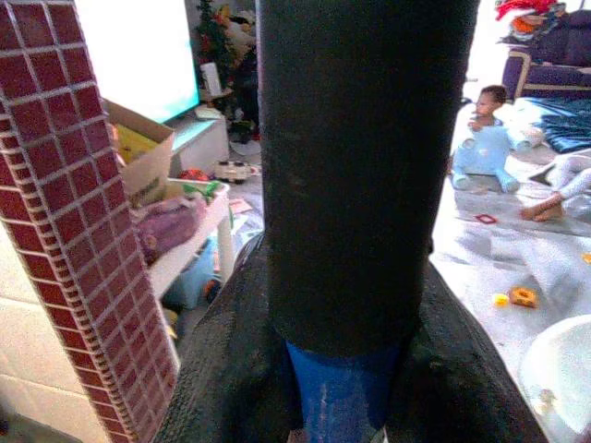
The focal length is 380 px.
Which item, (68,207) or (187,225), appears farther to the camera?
(187,225)

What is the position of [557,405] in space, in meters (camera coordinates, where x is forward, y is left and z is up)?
(0.889, -0.617, -0.442)

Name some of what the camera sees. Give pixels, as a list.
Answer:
- person (489, 103)

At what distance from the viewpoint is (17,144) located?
436 millimetres

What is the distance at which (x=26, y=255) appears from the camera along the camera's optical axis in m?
0.522

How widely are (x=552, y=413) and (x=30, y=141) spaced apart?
3.803ft

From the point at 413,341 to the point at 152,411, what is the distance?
0.904 meters

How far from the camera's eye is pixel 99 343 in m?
0.612

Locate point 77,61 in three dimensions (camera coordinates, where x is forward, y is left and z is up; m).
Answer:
(0.506, 0.289, 0.207)

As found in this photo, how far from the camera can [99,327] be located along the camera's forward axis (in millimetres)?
607

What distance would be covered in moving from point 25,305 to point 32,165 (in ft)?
0.893

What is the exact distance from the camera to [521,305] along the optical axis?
1.244 meters

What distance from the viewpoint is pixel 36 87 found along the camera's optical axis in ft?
1.481

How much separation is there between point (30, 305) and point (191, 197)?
43.5cm

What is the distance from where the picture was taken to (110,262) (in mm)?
616

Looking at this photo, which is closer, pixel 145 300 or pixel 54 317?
pixel 54 317

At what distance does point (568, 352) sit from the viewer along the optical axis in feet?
3.169

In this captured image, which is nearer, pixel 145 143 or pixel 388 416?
pixel 388 416
